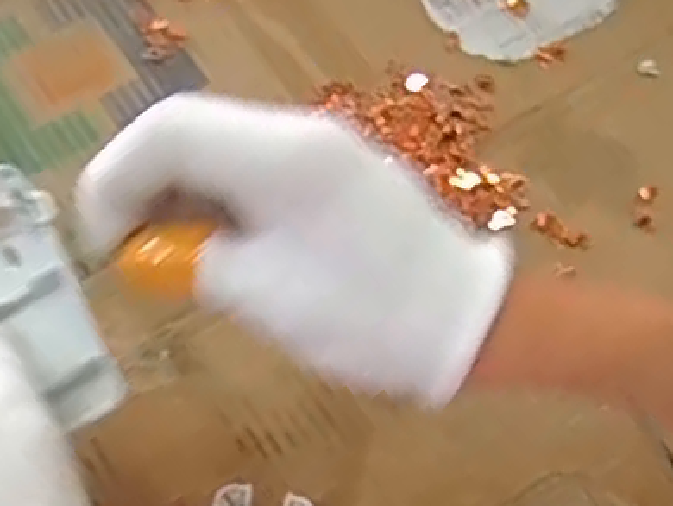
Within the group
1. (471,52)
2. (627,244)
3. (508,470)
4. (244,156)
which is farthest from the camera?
(471,52)

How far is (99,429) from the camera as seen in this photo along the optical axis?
17.92 inches

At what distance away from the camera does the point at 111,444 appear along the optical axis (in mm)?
451

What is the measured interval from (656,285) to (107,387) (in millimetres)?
258

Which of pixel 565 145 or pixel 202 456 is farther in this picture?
pixel 565 145

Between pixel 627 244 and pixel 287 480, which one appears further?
pixel 627 244

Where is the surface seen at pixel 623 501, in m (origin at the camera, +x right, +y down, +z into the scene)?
(0.122, 0.105, 0.424)

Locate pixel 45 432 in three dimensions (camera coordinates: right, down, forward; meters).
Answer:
(-0.088, 0.055, 0.323)

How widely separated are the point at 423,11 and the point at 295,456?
257 mm

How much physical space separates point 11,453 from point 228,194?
0.331ft

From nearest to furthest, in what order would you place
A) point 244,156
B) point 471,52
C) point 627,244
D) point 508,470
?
point 244,156 < point 508,470 < point 627,244 < point 471,52

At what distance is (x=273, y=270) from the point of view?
1.008 ft

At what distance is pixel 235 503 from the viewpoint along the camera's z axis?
423mm

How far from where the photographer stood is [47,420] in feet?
1.070

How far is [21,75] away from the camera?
0.549 m

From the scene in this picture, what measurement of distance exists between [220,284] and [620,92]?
0.297 metres

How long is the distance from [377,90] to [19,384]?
0.264 metres

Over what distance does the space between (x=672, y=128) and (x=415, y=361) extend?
0.269m

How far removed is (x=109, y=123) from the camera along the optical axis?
53.2 centimetres

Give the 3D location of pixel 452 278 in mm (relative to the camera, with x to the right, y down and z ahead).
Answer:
(36, 8, 314)

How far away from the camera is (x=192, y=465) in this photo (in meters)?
0.445

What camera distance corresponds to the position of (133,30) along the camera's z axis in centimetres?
56.1
